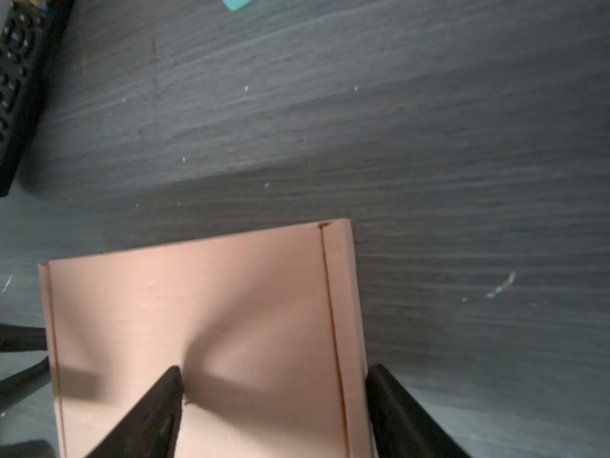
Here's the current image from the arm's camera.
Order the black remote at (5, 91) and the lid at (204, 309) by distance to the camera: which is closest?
lid
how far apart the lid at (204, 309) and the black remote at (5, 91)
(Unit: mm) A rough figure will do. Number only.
216
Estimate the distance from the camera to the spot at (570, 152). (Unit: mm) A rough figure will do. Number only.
97
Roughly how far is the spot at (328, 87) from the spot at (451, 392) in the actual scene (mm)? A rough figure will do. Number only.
129
